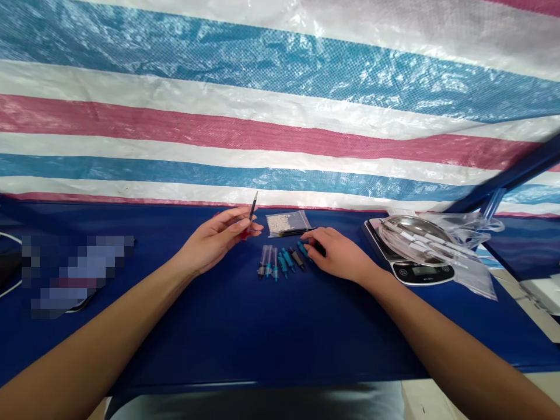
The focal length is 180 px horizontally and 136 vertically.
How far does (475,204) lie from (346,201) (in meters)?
0.316

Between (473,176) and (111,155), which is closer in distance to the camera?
(473,176)

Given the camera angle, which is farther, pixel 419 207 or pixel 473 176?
pixel 419 207

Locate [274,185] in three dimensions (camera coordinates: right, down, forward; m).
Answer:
(-0.012, -0.079, 0.450)

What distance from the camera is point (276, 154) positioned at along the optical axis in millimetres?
382

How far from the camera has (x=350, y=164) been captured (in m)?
0.395

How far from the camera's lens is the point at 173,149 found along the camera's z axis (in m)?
0.390

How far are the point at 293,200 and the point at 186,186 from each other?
274mm

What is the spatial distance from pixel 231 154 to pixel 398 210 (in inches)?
18.22

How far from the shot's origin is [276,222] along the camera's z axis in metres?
0.447

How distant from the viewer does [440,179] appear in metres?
0.381

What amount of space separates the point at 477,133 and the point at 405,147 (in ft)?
0.392

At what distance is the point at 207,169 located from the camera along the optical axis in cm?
43.3

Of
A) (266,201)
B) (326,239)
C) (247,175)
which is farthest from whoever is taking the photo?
(266,201)

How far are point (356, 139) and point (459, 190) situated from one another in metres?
0.328

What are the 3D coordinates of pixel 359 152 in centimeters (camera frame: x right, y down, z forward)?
(15.7, -14.9, 34.6)

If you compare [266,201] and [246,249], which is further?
[266,201]

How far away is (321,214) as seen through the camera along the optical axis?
509 millimetres

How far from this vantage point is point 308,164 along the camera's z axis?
1.315 feet

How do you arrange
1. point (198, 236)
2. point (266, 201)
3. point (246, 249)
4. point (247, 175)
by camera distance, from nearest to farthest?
1. point (198, 236)
2. point (246, 249)
3. point (247, 175)
4. point (266, 201)

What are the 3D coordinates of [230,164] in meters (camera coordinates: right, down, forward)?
(-0.106, -0.133, 0.409)

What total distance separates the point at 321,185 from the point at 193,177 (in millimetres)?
307

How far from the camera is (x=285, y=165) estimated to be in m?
0.407
